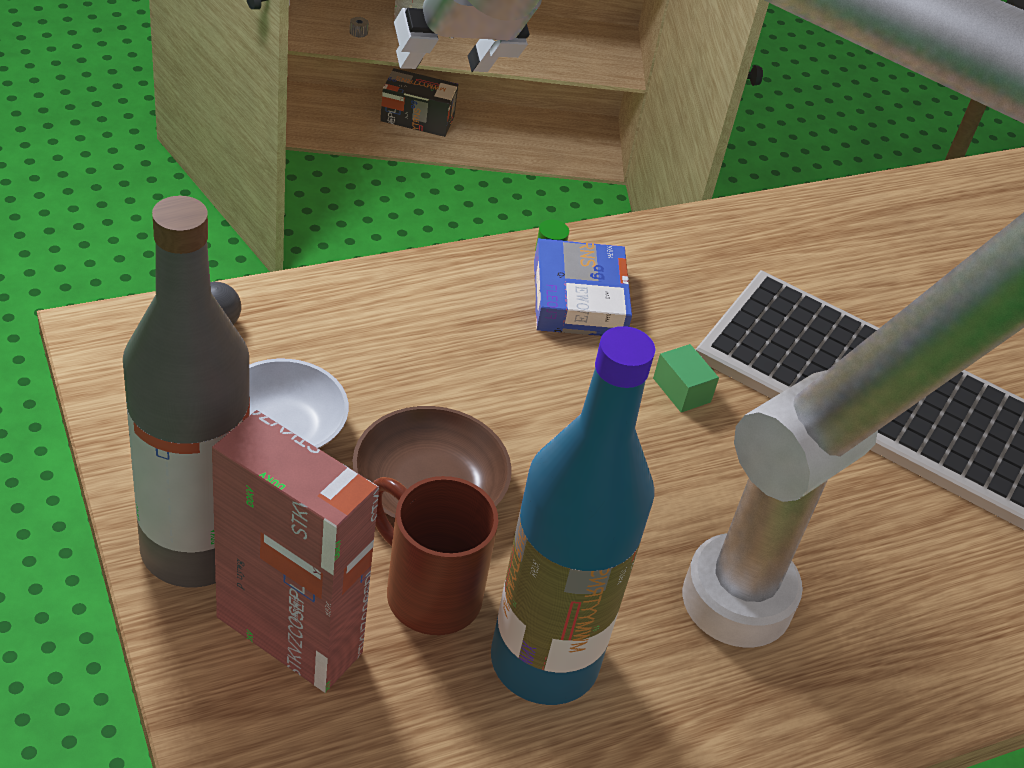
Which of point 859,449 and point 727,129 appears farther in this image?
point 727,129

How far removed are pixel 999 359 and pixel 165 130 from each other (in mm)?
1592

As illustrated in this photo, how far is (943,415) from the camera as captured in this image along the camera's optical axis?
117.8 centimetres

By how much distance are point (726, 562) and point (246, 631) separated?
1.080ft

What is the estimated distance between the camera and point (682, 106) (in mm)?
2186

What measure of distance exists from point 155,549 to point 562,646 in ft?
0.93

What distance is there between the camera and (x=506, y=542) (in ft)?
3.44

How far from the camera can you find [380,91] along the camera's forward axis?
103.97 inches

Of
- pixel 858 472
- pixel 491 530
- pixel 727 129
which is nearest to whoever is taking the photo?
pixel 491 530

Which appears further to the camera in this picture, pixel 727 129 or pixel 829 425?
pixel 727 129

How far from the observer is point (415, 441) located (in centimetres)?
109.7

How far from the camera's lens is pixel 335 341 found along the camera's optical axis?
1169 millimetres

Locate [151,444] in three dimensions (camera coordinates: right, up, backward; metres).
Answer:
(-0.222, -0.037, -0.887)

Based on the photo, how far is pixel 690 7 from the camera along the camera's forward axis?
84.96 inches

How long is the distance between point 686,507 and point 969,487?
0.23 meters

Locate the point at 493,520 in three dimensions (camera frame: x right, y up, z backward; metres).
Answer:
(-0.012, -0.090, -0.950)

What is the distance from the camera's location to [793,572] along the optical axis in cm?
102.0
